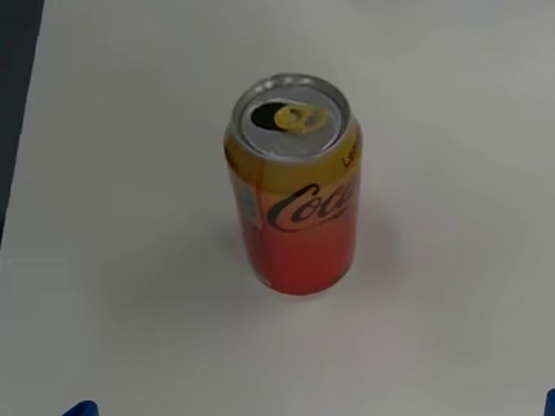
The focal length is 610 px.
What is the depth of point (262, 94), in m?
0.278
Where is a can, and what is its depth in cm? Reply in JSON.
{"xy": [293, 162], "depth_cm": 26.1}
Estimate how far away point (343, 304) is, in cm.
35.6
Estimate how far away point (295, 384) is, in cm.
32.8
